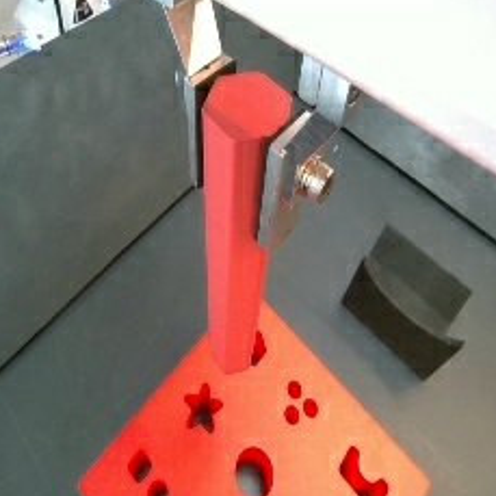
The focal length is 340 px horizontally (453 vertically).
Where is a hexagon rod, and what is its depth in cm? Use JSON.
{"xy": [237, 226], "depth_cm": 14.2}
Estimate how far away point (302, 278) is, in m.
0.47
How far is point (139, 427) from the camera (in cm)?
32.3
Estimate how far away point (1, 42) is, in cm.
64.5
